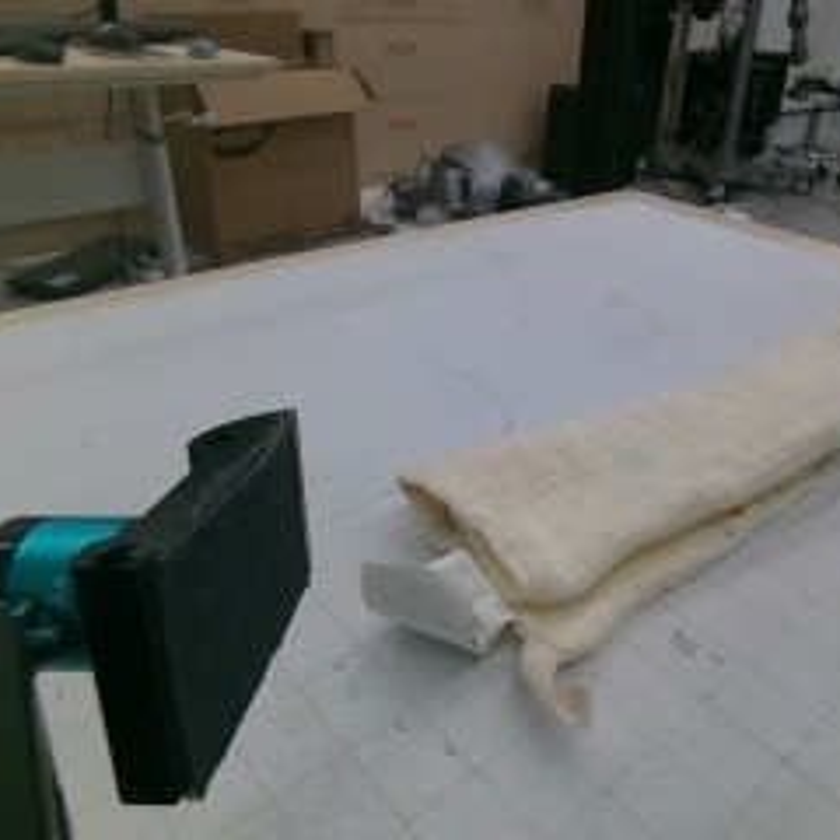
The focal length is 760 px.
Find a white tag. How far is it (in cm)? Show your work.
Pixel: (432, 600)
Edge pixels: (366, 563), (510, 618)
Size in pixels = sqrt((510 - 366)^2 + (618 - 563)^2) = 154 px
Physical size ≈ 4.1 cm
Depth = focal length * physical size / size in pixels = 760 * 4.1 / 154 = 20.2 cm
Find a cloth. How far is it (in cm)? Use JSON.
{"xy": [701, 463], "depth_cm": 25.8}
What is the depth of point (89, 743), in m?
0.179
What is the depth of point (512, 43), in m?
3.091
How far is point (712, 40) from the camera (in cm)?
364.9
